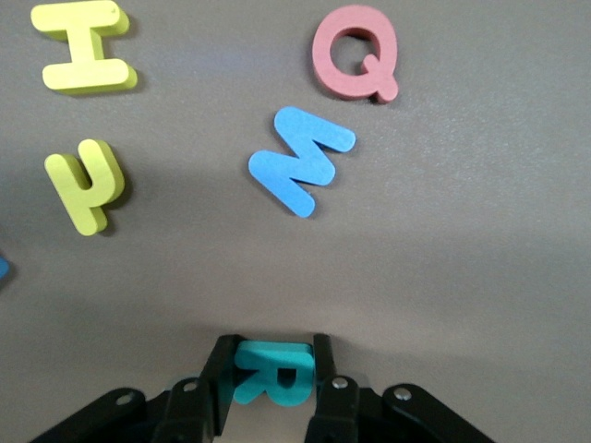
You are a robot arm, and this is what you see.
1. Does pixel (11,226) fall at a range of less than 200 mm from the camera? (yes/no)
Yes.
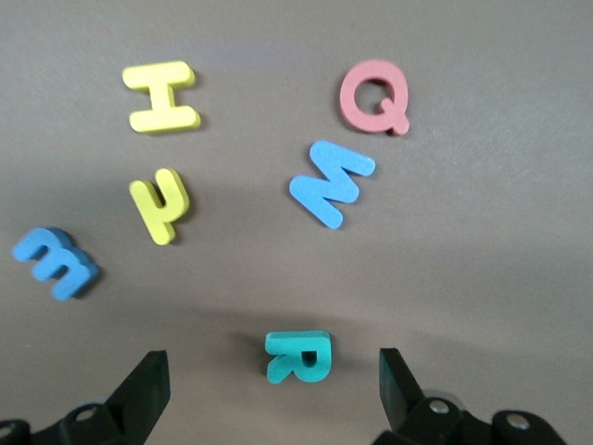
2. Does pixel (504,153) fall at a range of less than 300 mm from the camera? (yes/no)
Yes.
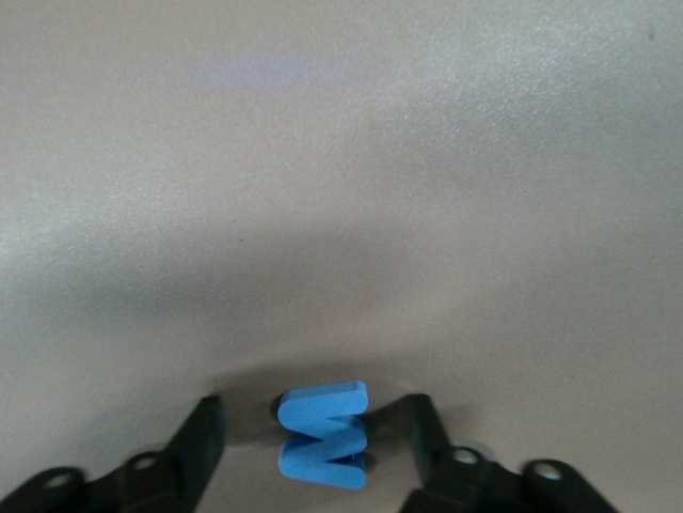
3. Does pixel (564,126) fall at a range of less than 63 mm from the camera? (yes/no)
No.
